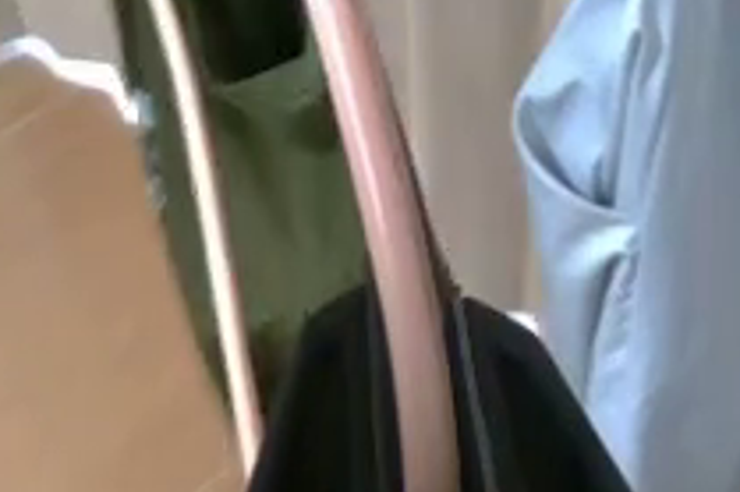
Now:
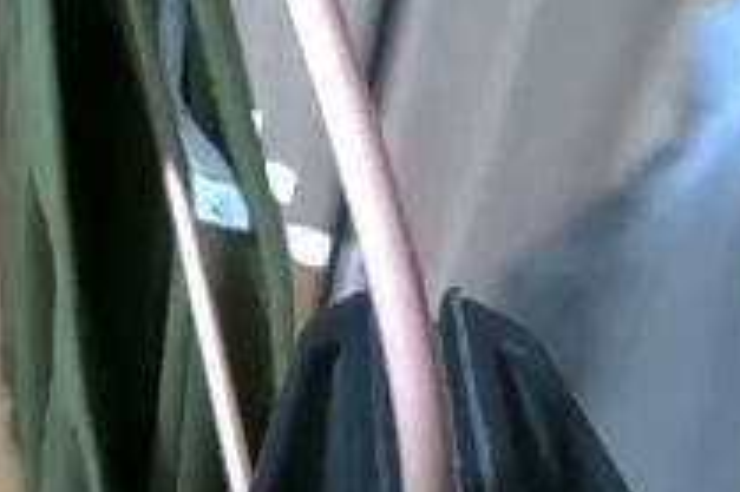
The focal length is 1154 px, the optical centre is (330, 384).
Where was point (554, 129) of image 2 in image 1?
[477, 3]
